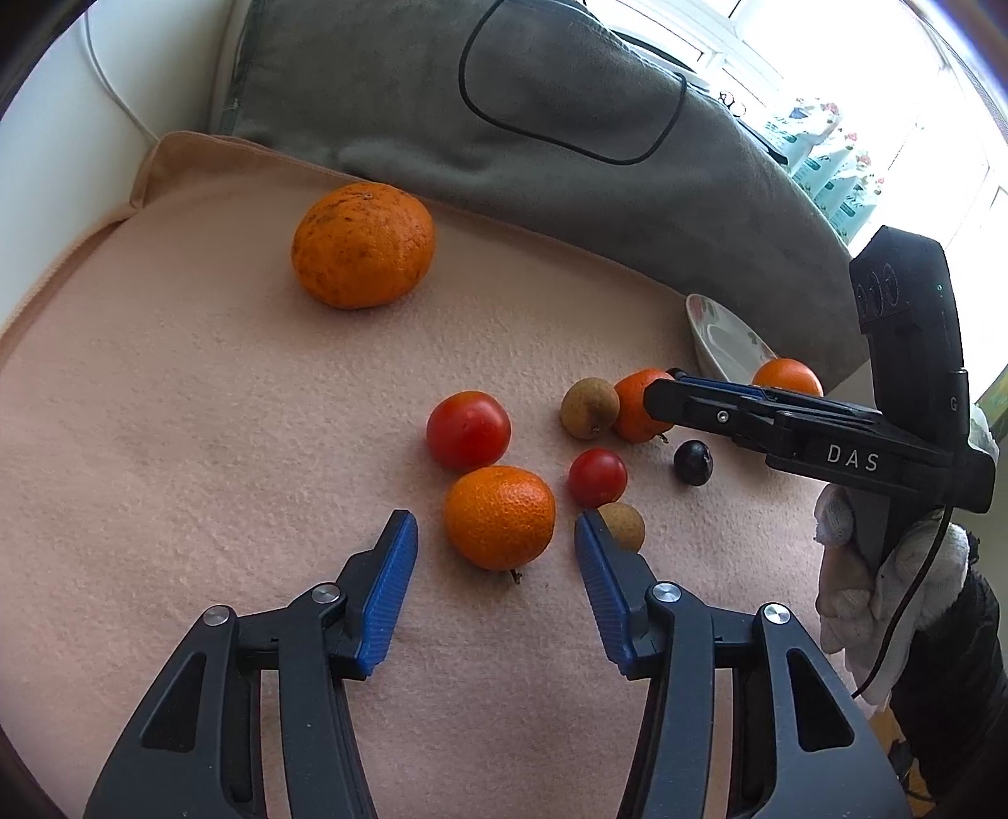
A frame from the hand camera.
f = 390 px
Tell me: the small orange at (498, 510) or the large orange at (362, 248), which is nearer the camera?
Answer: The nearer one is the small orange.
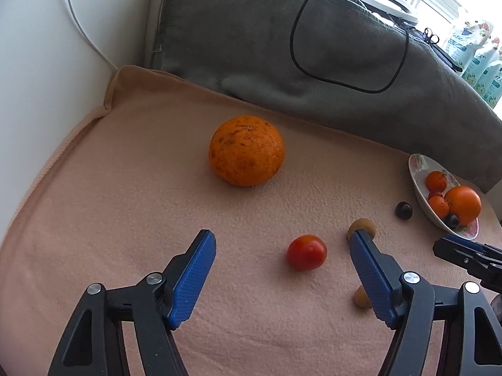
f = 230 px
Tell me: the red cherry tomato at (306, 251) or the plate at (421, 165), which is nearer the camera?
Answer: The nearer one is the red cherry tomato.
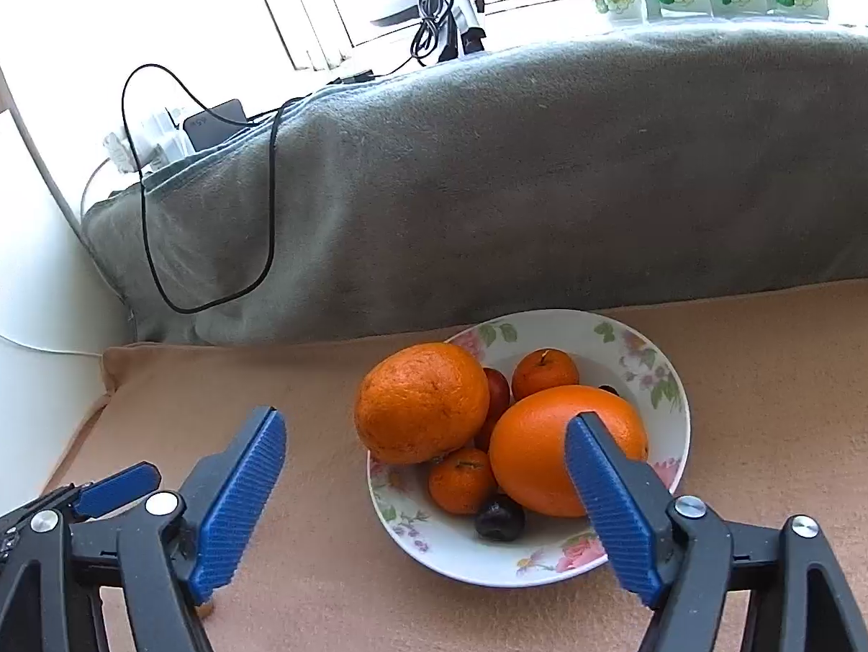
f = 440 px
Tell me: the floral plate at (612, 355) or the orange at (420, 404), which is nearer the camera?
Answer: The nearer one is the orange.
